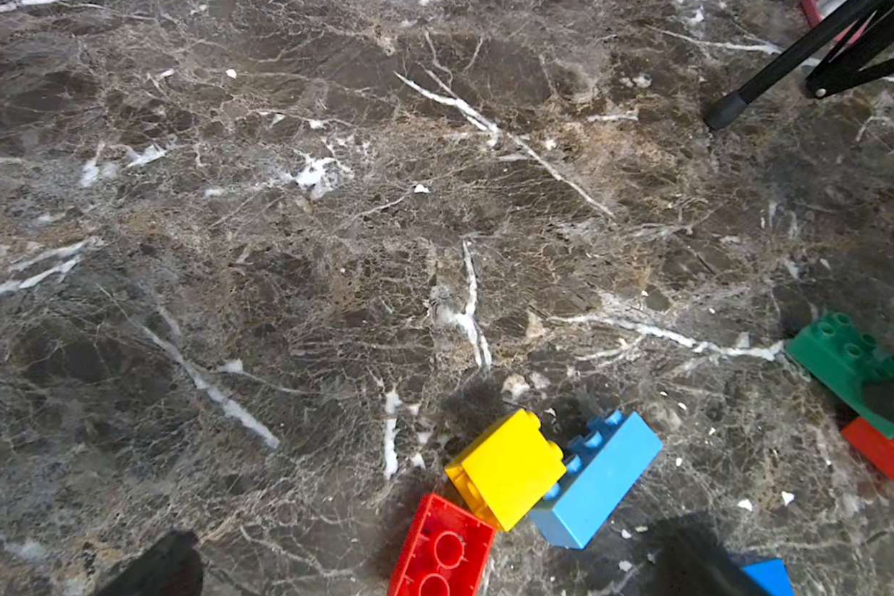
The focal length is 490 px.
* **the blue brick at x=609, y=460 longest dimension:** 69 millimeters
